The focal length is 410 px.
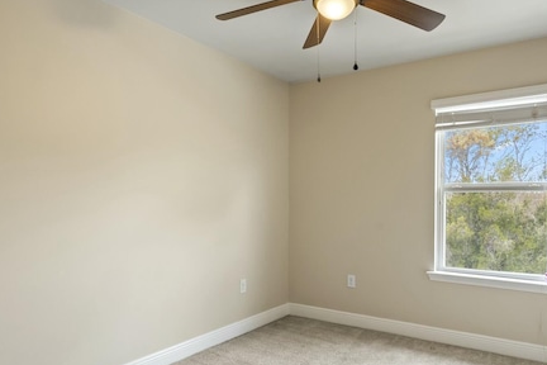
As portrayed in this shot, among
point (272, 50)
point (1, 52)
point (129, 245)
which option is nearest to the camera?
point (1, 52)

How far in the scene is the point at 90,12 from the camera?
2641 mm

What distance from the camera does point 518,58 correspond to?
10.0 ft

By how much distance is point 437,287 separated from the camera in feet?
11.0

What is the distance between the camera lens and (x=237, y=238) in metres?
3.68

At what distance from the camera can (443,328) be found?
10.9ft

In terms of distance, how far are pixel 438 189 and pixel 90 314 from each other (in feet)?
9.22

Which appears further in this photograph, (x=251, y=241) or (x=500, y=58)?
(x=251, y=241)

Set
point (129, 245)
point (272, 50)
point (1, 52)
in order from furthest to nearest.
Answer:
1. point (272, 50)
2. point (129, 245)
3. point (1, 52)

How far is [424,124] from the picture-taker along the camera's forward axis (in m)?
3.49

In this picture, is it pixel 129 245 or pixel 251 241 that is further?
pixel 251 241

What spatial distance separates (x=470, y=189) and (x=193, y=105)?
2358 millimetres

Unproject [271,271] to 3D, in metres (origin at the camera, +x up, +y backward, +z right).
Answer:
(-0.90, -4.08, -0.01)

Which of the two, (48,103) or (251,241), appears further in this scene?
(251,241)

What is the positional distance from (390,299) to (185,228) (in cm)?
193

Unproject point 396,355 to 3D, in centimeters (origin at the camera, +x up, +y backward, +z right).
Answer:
(-135, -305, 96)

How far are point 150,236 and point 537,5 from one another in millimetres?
2945

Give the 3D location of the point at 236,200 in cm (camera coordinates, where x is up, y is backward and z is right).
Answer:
(-17, -368, -33)

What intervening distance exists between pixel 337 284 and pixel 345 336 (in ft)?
1.86

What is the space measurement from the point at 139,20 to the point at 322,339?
2839 millimetres

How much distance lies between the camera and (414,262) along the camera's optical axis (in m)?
3.50

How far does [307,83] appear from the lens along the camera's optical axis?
4.23m

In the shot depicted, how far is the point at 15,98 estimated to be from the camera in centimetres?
230
